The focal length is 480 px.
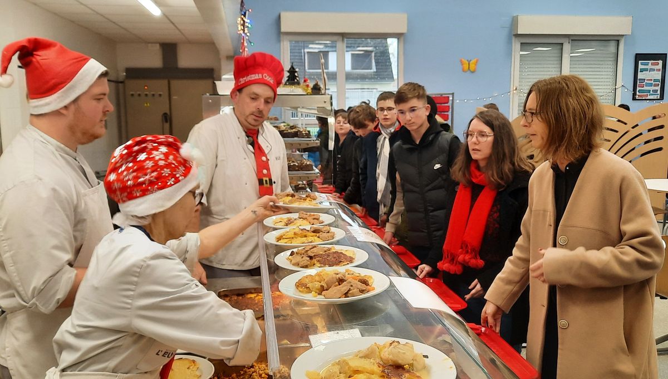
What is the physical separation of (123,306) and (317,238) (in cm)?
100

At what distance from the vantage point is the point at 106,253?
1.24 meters

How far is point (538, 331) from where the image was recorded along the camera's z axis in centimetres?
185

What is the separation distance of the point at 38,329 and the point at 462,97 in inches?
378

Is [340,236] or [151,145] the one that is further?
[340,236]

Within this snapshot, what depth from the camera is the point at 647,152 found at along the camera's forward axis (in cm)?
655

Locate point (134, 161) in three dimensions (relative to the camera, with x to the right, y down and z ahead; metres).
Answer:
(-0.54, -0.07, 1.29)

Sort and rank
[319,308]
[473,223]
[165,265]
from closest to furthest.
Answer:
[165,265] → [319,308] → [473,223]

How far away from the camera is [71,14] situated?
282 inches

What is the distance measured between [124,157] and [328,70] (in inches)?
360

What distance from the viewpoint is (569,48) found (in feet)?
33.4

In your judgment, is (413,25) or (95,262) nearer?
(95,262)

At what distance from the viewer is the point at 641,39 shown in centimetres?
1019

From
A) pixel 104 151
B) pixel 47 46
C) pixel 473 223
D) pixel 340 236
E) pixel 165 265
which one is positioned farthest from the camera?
pixel 104 151

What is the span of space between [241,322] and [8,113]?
5779mm

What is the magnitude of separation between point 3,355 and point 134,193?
86cm

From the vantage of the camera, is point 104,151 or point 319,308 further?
point 104,151

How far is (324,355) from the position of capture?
1146 mm

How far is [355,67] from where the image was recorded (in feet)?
33.2

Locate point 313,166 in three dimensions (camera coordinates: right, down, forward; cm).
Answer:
(-19, -22, 455)

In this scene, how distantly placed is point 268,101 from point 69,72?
1.12 metres

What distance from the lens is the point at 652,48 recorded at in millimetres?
10211

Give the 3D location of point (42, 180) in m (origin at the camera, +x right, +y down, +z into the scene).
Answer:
(-0.94, -0.03, 1.53)
